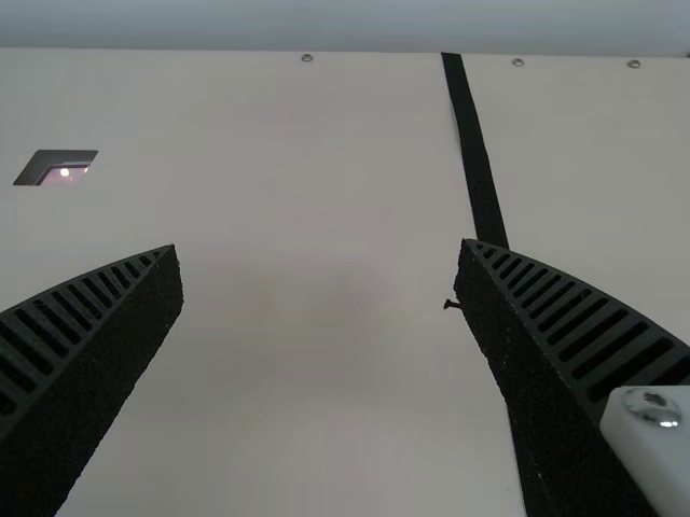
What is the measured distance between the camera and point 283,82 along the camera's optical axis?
48.1 centimetres

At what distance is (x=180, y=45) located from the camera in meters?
0.57

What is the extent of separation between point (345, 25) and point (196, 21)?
0.19 meters

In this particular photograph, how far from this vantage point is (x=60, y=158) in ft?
1.33

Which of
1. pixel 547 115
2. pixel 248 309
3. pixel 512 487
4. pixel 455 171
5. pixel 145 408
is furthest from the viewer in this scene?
pixel 547 115

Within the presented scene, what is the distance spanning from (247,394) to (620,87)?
515 millimetres

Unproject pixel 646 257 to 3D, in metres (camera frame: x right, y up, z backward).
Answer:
(0.240, 0.000, -0.335)

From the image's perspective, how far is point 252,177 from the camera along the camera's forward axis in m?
0.39

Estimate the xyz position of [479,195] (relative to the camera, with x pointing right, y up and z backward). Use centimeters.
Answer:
(11.8, 5.5, -37.4)

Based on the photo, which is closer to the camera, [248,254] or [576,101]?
[248,254]

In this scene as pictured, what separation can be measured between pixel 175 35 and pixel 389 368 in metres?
0.53

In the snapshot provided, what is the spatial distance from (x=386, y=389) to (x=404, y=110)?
0.30m

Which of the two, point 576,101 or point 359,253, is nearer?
point 359,253

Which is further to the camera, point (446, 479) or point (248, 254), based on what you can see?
point (248, 254)

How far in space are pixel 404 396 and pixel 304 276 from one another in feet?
0.38

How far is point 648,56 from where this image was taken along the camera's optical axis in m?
0.56

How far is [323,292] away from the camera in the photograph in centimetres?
31.4

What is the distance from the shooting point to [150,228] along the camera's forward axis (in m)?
0.35

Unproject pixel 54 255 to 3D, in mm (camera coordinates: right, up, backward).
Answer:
(-232, 2, -334)

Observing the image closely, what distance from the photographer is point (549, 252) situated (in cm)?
33.7

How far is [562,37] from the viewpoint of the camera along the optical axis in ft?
1.78

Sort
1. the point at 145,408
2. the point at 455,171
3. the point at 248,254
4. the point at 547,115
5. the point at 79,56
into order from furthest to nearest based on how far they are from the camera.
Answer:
1. the point at 79,56
2. the point at 547,115
3. the point at 455,171
4. the point at 248,254
5. the point at 145,408

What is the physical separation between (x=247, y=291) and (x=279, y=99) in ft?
0.81
